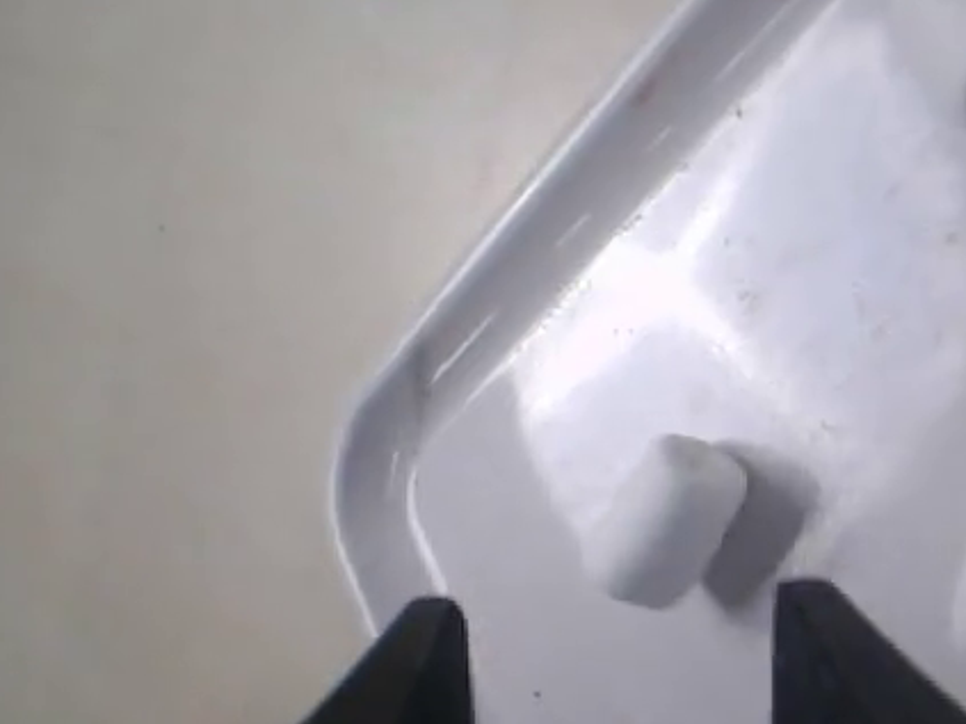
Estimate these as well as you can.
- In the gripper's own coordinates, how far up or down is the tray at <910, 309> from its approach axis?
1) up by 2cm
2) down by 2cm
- 1
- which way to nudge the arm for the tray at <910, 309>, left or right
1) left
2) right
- 2
